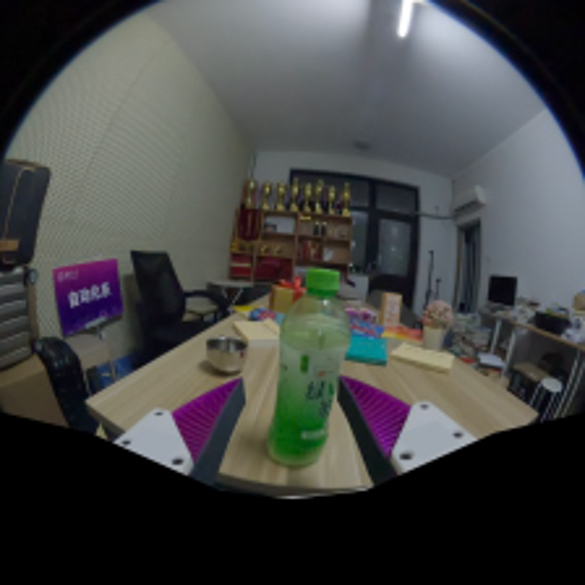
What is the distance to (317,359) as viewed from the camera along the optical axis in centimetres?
17.6

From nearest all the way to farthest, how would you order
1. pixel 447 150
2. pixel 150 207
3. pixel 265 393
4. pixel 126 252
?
pixel 265 393
pixel 126 252
pixel 150 207
pixel 447 150

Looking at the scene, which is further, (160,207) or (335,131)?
(335,131)

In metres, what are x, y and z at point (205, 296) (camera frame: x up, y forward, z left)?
(-0.039, 1.641, 0.674)

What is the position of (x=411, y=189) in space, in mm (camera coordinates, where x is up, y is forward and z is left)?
(1791, 3333, -2063)

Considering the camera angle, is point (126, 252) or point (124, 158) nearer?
point (124, 158)

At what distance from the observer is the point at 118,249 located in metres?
1.22

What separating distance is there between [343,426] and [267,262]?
3.08 metres

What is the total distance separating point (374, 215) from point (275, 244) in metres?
1.68

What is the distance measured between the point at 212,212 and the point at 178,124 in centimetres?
124.4

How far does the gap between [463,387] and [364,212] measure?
3.48 metres

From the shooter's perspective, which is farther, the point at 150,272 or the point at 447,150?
the point at 447,150

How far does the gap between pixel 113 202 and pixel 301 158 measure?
10.239ft

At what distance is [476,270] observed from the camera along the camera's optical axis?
2.99 m

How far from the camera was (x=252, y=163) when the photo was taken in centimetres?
337.7

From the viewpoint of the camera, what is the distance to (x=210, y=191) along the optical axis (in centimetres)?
234.7

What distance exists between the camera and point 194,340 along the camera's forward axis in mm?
546

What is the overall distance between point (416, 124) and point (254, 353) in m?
3.14

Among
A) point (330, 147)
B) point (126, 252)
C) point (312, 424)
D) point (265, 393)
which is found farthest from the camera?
point (330, 147)

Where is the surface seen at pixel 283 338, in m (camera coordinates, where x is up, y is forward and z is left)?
(-0.040, 0.192, 0.009)

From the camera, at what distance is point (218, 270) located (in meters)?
2.94

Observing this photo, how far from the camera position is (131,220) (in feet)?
4.24

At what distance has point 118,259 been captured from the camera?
1.24m
